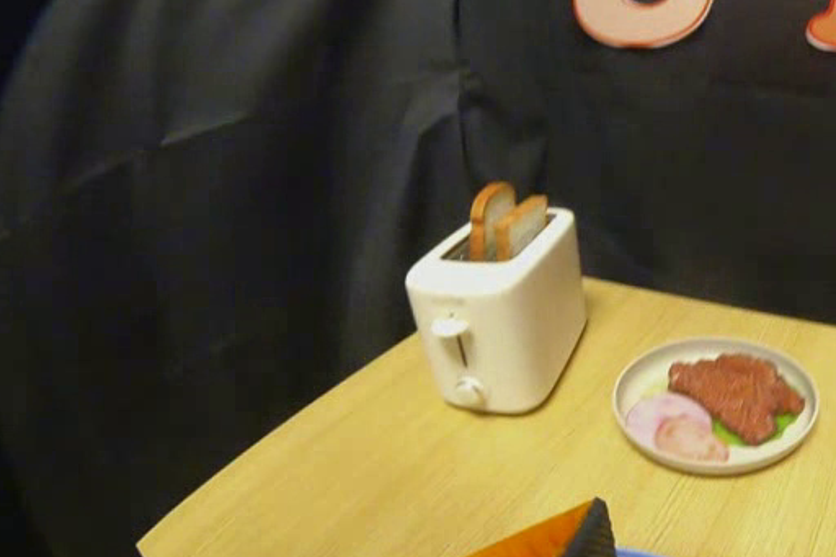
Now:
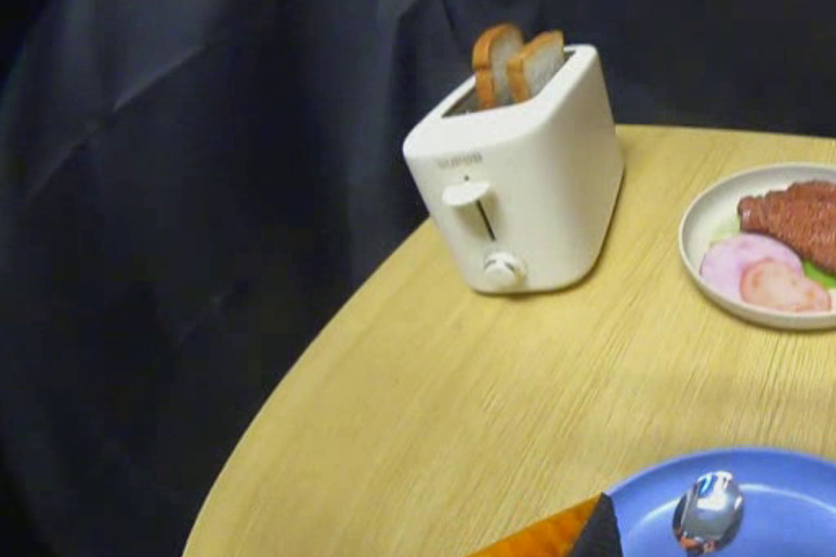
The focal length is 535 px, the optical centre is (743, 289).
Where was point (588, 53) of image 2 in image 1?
[566, 218]
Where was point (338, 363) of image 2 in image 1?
[321, 433]
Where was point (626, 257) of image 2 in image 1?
[572, 398]
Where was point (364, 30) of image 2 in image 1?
[391, 142]
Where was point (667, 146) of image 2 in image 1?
[625, 307]
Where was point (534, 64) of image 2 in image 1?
[518, 228]
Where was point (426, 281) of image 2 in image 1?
[406, 385]
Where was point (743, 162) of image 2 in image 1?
[685, 331]
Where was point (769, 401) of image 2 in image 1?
[659, 524]
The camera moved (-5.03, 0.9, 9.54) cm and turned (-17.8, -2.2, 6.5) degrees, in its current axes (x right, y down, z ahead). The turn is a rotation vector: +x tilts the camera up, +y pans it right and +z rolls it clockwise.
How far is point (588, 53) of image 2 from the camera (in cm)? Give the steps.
Match in image 1: (566, 218)
Lens distortion: too large to triangulate
Depth ≈ 42.1 cm
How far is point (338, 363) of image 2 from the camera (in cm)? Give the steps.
Match in image 1: (321, 433)
Lens distortion: too large to triangulate
Depth ≈ 36.7 cm
